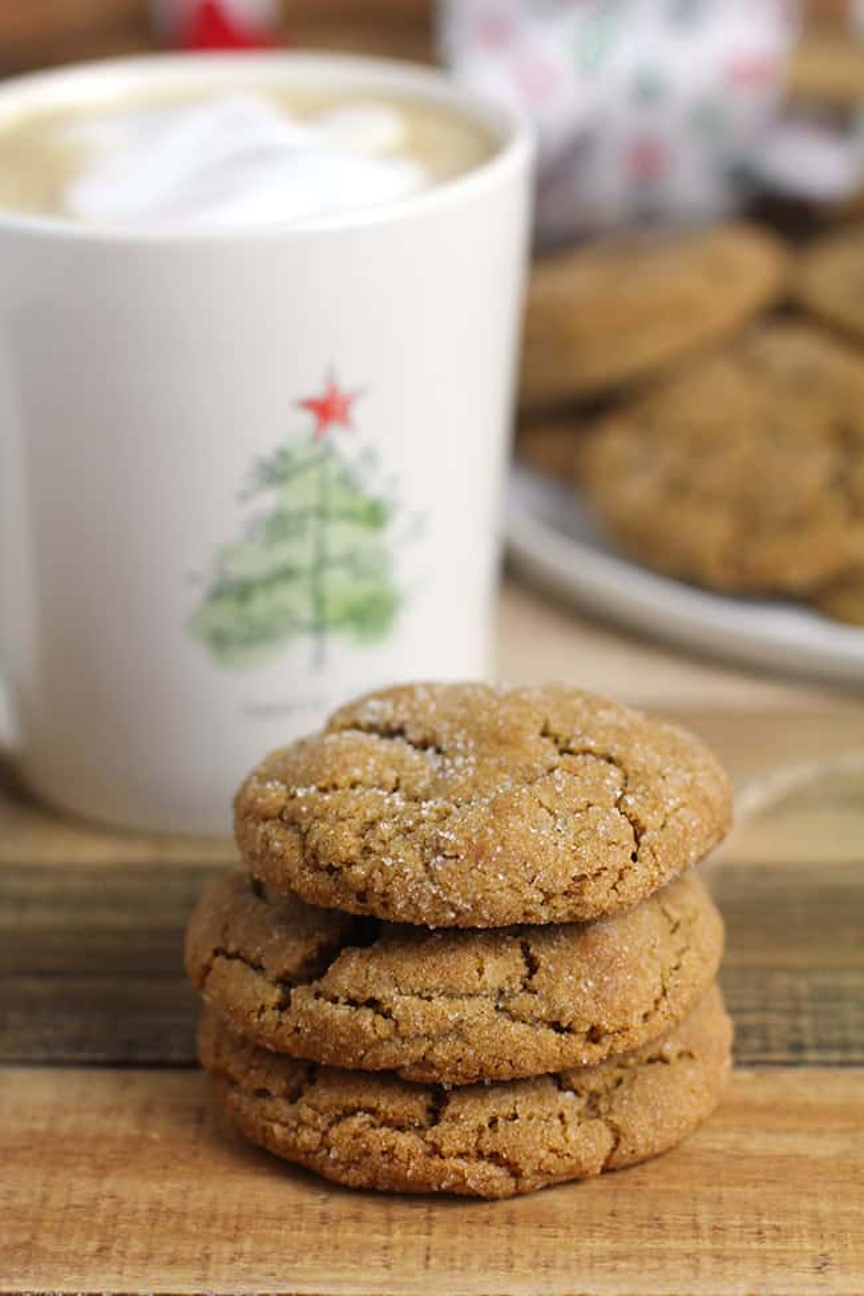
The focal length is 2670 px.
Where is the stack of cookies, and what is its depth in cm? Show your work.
Pixel: (469, 944)
Edge pixels: (214, 1080), (729, 804)
Span in pixels = √((729 - 214)² + (1080 - 804)²) = 584 px
Real span ≈ 7.9 cm
Depth = focal length · real span / span in pixels = 2670 · 7.9 / 584 = 36.1 cm
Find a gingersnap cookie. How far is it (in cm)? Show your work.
Pixel: (449, 984)
Edge pixels: (190, 976), (709, 984)
Span in pixels = √((709 - 190)² + (984 - 976)²) = 519 px
Real span ≈ 7.0 cm
Depth = focal length · real span / span in pixels = 2670 · 7.0 / 519 = 36.0 cm
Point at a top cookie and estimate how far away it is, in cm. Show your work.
Pixel: (483, 807)
Edge pixels: (235, 815), (730, 799)
Span in pixels = √((730 - 235)² + (815 - 799)²) = 495 px
Real span ≈ 6.7 cm
Depth = focal length · real span / span in pixels = 2670 · 6.7 / 495 = 36.1 cm
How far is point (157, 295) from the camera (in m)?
0.411
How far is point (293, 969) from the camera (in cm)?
36.5
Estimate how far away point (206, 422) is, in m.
0.423
